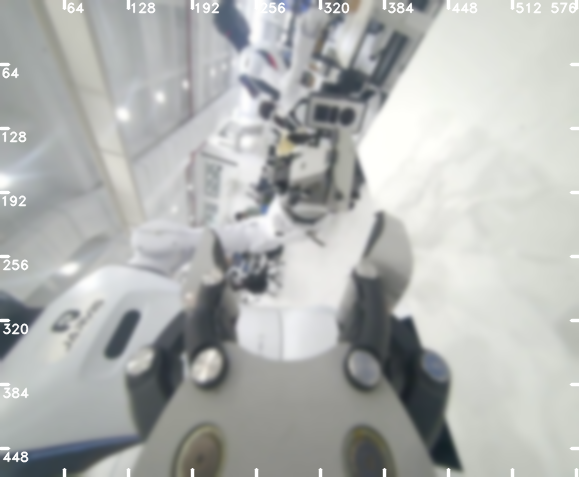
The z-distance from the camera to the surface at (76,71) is 261 centimetres.
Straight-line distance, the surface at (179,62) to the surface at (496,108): 581 centimetres.
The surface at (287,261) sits 398 centimetres from the camera.
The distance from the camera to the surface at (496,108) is 22 centimetres.
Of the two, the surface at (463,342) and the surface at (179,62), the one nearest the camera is the surface at (463,342).
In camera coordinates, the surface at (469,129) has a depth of 25 centimetres.
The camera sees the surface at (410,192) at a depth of 31 centimetres.
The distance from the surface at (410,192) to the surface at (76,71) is 432 centimetres.
